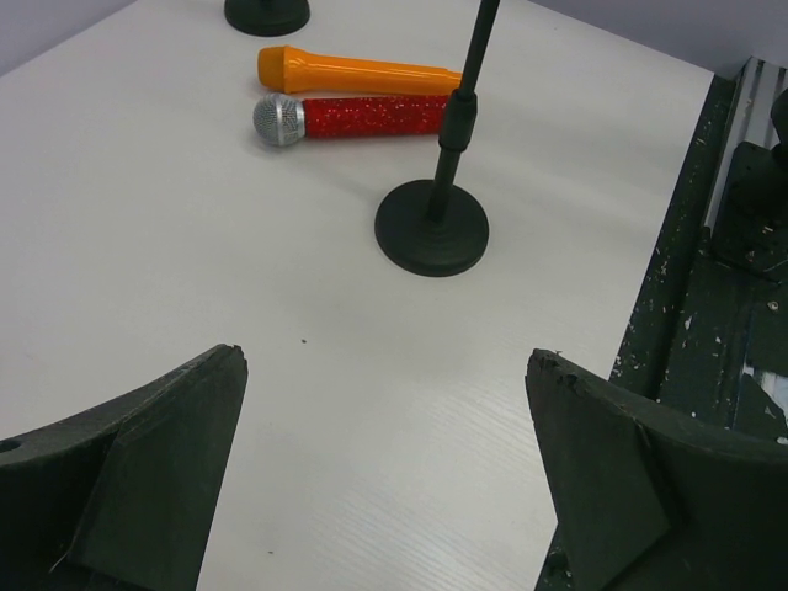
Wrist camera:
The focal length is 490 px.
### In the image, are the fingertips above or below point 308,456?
above

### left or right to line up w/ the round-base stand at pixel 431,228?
right

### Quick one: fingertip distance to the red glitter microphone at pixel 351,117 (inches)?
15.8

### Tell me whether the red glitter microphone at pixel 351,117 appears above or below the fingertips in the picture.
above

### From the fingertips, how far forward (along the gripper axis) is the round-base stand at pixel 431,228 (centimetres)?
25.2

